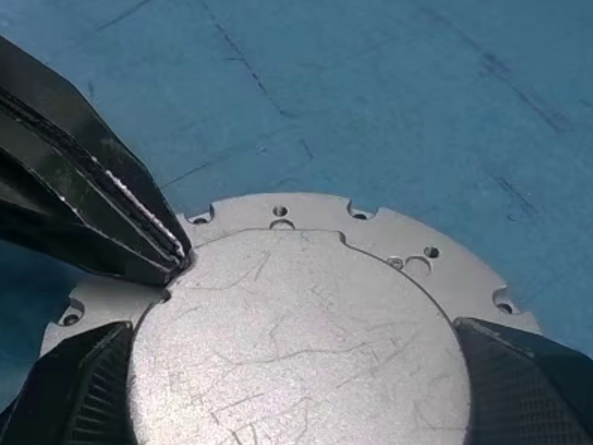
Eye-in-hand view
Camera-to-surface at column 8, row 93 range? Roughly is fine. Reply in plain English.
The surface at column 8, row 93 sits about 11 cm away.
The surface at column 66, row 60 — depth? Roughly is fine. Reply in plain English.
20 cm.
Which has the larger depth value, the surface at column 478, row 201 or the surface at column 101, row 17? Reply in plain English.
The surface at column 101, row 17, I'd say.
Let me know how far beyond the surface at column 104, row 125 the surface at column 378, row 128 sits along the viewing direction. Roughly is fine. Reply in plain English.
I'd say 9 cm.
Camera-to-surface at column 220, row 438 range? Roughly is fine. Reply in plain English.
The camera is 8 cm from the surface at column 220, row 438.
